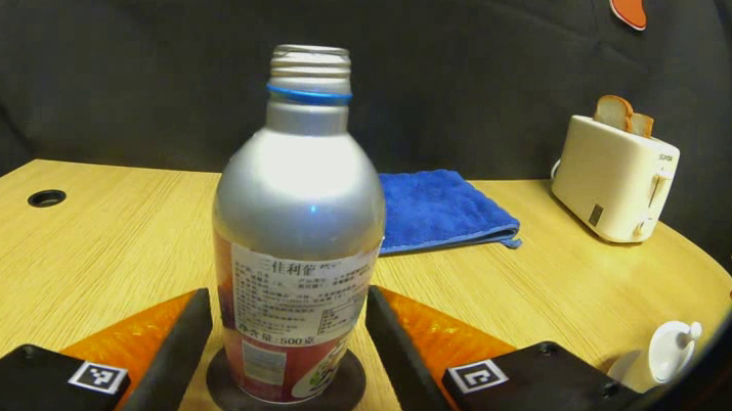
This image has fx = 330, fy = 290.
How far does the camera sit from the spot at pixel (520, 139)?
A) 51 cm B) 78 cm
A) 51 cm
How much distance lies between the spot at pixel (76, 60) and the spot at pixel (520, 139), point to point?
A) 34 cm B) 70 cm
B) 70 cm
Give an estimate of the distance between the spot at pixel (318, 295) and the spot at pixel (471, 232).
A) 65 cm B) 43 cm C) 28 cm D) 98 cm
C) 28 cm
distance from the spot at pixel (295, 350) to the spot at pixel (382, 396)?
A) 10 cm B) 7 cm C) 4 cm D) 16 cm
A) 10 cm
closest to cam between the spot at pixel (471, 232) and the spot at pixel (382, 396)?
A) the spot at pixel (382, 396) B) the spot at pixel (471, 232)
A) the spot at pixel (382, 396)
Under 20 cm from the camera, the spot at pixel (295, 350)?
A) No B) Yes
B) Yes
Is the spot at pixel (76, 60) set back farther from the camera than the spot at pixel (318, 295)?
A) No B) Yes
B) Yes
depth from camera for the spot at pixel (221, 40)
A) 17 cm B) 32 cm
B) 32 cm
